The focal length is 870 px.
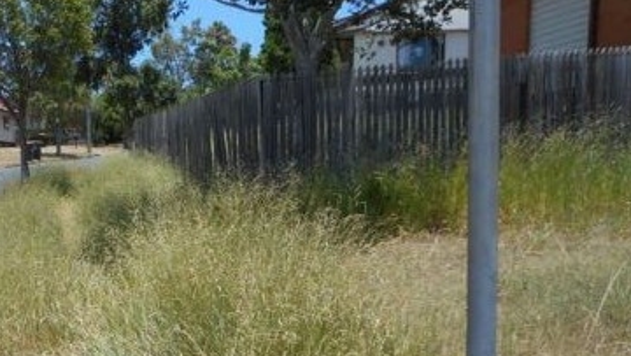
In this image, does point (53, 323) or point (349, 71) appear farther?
point (349, 71)

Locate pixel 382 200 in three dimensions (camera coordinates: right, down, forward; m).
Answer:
(0.59, 0.20, 7.78)

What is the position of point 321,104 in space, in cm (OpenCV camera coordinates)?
(6, -79, 948)

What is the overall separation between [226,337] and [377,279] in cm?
121

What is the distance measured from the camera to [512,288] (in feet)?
15.9

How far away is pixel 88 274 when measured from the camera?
248 inches

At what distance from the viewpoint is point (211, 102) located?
1361cm

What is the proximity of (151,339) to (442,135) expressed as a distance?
5.64 metres

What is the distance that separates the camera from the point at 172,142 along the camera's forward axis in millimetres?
19465

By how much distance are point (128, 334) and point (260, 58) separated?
3578 centimetres

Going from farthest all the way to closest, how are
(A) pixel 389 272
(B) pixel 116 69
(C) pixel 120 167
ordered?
(B) pixel 116 69
(C) pixel 120 167
(A) pixel 389 272

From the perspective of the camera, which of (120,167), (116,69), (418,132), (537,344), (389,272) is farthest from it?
(116,69)

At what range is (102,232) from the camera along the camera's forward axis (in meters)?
8.33

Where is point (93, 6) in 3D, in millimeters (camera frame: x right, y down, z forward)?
(-4712, -3662, 18292)

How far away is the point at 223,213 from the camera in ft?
21.4

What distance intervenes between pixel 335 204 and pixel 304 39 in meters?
3.14

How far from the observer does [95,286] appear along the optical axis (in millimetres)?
5641

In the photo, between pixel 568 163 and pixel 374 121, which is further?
pixel 374 121

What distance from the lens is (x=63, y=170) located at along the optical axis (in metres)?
19.9

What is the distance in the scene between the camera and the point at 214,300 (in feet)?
13.9

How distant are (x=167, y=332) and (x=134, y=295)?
2.41 feet

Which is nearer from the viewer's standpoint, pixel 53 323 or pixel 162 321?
pixel 162 321

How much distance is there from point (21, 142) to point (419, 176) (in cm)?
1355
